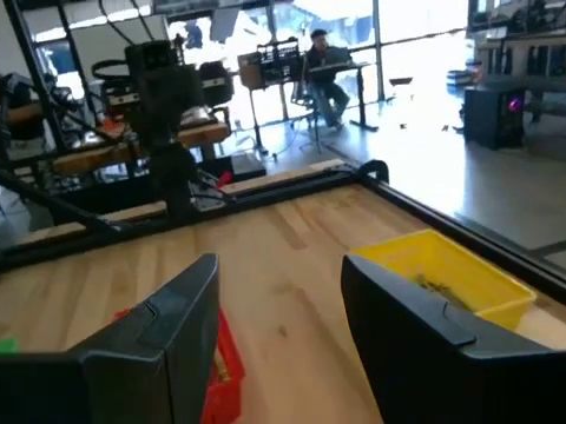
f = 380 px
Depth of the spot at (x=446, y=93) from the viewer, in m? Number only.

4.31

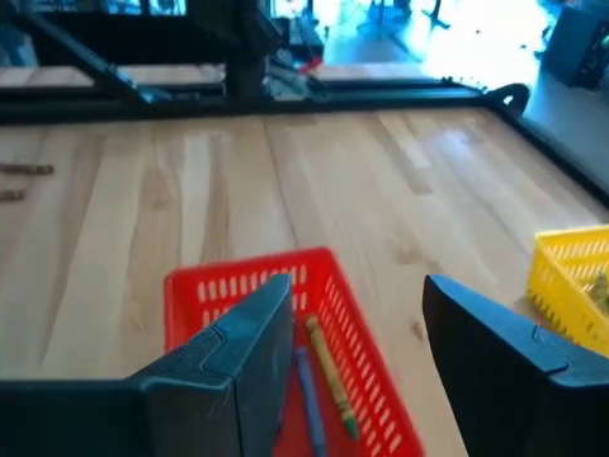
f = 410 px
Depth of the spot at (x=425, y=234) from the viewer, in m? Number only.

0.39

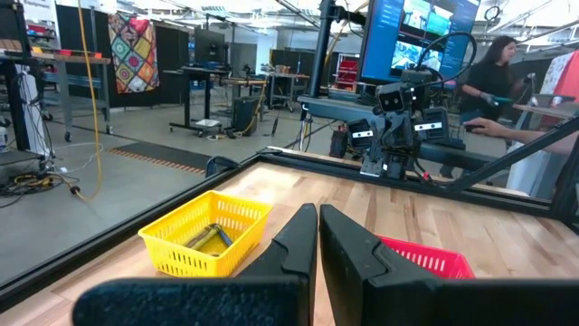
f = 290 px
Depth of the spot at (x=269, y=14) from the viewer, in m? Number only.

5.15

